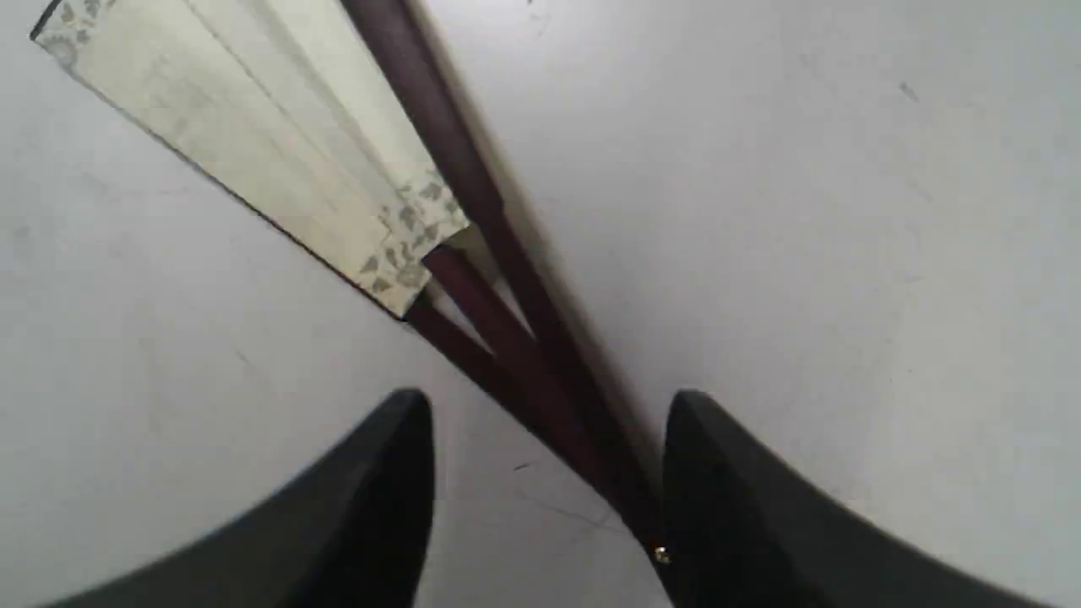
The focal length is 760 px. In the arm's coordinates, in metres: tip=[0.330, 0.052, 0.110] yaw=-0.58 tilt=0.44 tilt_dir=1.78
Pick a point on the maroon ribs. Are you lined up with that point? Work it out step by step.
Maroon ribs: at (506, 354)
Spot straight below the gripper: (667, 346)
Error right in the image ~ -0.051 m
Error up in the image ~ -0.005 m
Image right, in the arm's axes = (cos(yaw), sin(yaw)) = (cos(-0.58), sin(-0.58)) = (0.836, -0.548)
Image up, in the arm's axes = (-sin(yaw), cos(yaw)) = (0.548, 0.836)
Move = error right * image right + error up * image up = -0.051 * (0.836, -0.548) + (-0.005) * (0.548, 0.836) = (-0.045, 0.024) m
New position = tip + move = (0.330, 0.052) + (-0.045, 0.024) = (0.285, 0.076) m
Length of the move = sqrt((-0.045)**2 + 0.024**2) = 0.051 m
Lined up (within 0.02 m)? 0.051 >= 0.02, so no
